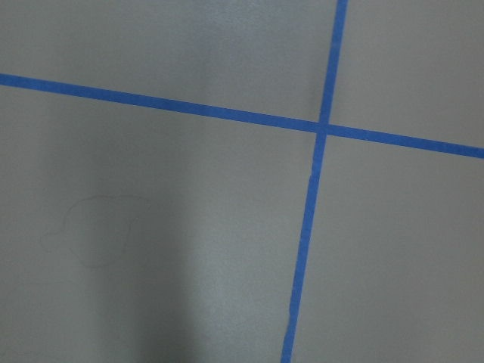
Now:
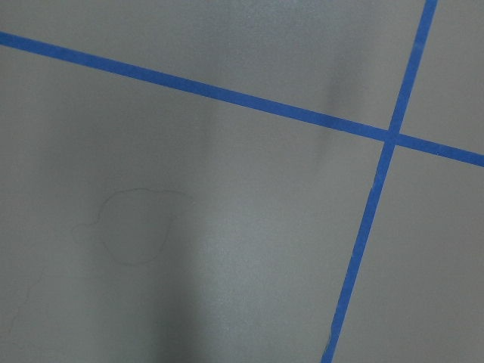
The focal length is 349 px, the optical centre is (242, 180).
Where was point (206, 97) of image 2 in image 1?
[150, 109]
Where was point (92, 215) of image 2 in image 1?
[58, 225]
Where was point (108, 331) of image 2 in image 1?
[82, 331]
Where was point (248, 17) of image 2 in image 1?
[181, 34]
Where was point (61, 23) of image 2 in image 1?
[15, 55]
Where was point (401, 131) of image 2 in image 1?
[330, 122]
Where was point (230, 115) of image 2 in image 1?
[174, 122]
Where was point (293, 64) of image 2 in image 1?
[226, 72]
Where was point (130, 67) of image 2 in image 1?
[80, 88]
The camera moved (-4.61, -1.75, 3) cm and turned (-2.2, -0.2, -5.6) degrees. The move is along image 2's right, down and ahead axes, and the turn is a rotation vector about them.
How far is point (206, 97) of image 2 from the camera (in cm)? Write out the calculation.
In image 1: (150, 109)
Lens distortion: small
With the camera's turn undone = (150, 109) rotated by (2.2, 0.2, 5.6) degrees = (159, 86)
Parallax in x = 159 - 206 = -47 px
Pixels from centre = 159 - 242 = -83 px
Depth = (focal length × move right - pixels from centre × move ahead) / parallax = (349 × (-4.61) - (-83) × 3) / (-47) = (-1608.89 - (-249)) / (-47) = -1359.89 / (-47) = 28.9 cm
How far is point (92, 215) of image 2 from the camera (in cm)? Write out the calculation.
In image 1: (58, 225)
Lens distortion: small
With the camera's turn undone = (58, 225) rotated by (2.2, 0.2, 5.6) degrees = (57, 193)
Parallax in x = 57 - 92 = -35 px
Pixels from centre = 57 - 242 = -185 px
Depth = (focal length × move right - pixels from centre × move ahead) / parallax = (349 × (-4.61) - (-185) × 3) / (-35) = (-1608.89 - (-555)) / (-35) = -1053.89 / (-35) = 30.1 cm
